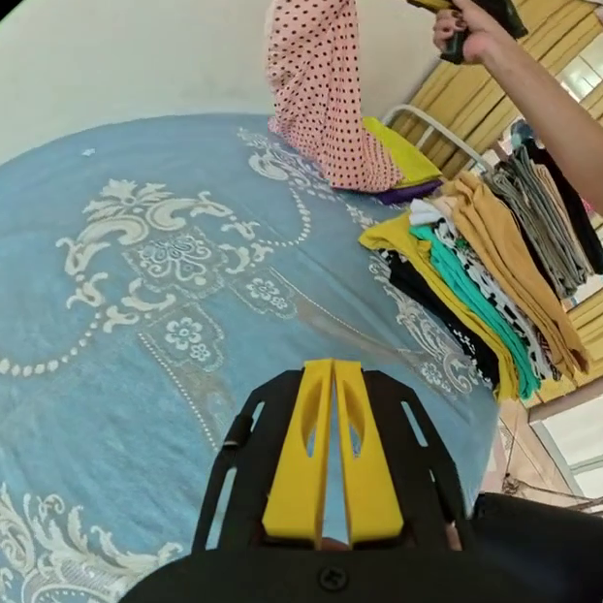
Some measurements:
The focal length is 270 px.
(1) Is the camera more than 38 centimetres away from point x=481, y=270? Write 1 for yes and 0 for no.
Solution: 1
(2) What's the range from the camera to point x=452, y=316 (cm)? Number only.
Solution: 57.7
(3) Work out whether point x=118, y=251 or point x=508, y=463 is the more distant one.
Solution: point x=508, y=463
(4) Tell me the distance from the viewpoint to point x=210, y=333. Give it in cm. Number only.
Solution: 37.9
